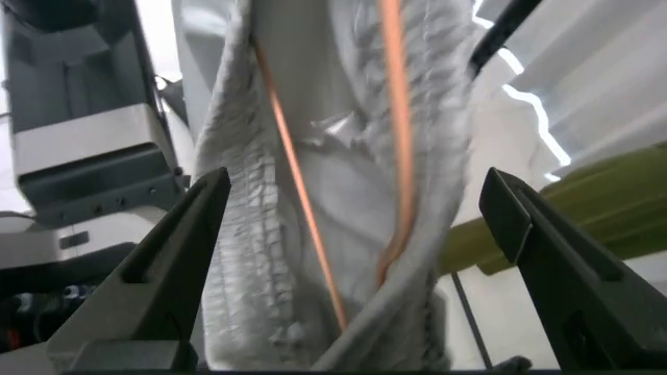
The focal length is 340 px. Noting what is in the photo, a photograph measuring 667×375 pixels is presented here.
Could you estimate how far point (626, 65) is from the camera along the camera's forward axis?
1054mm

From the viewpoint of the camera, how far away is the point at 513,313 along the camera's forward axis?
1.09 meters

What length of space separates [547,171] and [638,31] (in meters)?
0.51

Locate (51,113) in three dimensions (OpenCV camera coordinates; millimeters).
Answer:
(-309, -82, 364)

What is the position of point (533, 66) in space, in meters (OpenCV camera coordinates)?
(0.802, -0.483, 1.330)

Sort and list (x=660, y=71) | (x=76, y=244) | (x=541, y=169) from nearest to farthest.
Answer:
(x=76, y=244) < (x=660, y=71) < (x=541, y=169)

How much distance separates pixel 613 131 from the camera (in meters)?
1.13

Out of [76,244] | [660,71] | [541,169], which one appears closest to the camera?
[76,244]

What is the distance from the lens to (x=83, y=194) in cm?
36.3

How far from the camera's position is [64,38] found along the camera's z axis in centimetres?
38.4

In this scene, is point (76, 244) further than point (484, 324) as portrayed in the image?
No

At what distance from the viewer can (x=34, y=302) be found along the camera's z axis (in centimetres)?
29.3

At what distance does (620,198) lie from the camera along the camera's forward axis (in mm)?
415

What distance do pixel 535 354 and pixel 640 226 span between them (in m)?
0.84

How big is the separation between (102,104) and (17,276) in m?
0.19

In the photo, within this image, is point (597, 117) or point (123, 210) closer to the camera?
point (123, 210)

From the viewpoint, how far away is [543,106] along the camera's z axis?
137.1cm

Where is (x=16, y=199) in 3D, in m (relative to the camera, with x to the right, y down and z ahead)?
(-0.878, 0.035, 0.917)

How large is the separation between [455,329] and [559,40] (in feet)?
3.58

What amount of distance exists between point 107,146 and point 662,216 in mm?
648

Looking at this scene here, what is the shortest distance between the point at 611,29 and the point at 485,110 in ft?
1.47

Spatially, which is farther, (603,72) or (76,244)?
(603,72)

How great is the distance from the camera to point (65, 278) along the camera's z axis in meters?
0.33
